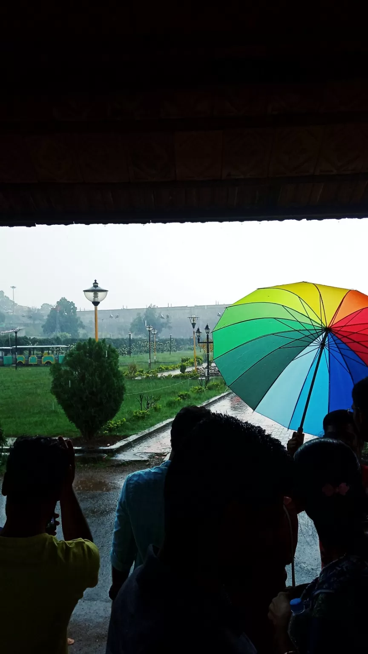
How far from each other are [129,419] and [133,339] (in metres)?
34.9

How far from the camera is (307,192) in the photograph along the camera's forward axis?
2.43 meters

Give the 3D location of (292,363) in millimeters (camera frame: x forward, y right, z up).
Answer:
(2590, 621, -211)

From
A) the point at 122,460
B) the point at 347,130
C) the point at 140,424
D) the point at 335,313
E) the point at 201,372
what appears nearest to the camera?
the point at 347,130

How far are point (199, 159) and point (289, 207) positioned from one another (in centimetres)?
62

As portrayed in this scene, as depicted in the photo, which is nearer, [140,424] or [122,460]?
[122,460]

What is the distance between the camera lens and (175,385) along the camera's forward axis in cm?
2212

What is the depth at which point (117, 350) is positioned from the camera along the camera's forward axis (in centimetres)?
977

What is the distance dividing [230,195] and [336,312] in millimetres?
855

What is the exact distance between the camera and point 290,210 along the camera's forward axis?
2508 mm

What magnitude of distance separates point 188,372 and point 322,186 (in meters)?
25.5

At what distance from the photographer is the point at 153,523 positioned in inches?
62.9

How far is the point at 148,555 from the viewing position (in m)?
0.73

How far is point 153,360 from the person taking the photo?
128ft

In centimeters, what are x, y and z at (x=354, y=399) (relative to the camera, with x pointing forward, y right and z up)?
(164, 62, -26)

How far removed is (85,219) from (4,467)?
21.1ft

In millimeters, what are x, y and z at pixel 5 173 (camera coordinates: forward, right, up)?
(2293, -904, 781)

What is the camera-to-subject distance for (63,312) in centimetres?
5516

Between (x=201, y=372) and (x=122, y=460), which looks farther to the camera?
(x=201, y=372)

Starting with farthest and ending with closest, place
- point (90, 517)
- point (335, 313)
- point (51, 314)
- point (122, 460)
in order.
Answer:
point (51, 314), point (122, 460), point (90, 517), point (335, 313)

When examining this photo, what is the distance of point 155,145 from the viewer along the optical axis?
2.15m

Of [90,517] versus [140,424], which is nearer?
[90,517]

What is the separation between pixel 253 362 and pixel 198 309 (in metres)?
53.2
